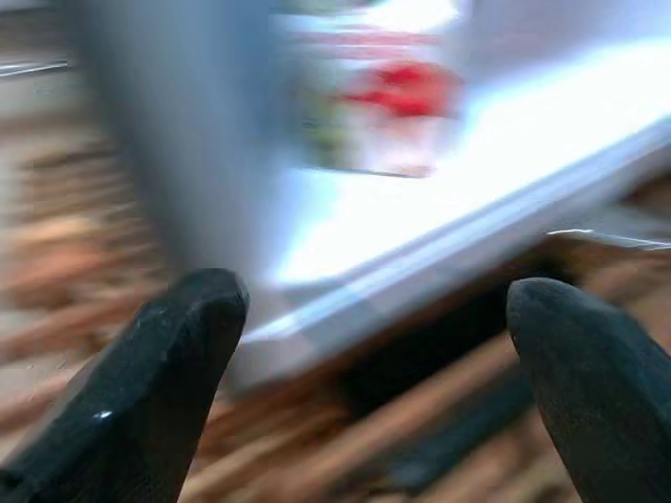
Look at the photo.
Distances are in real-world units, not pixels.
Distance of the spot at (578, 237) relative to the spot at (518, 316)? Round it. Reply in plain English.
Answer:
A straight line from the spot at (518, 316) to the spot at (578, 237) would be 7 inches long.
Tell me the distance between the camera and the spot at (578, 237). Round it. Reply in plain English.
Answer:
In camera coordinates, the spot at (578, 237) has a depth of 10 inches.
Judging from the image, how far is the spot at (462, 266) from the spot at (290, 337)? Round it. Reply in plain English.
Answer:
From the spot at (462, 266) to the spot at (290, 337) it is 4 inches.
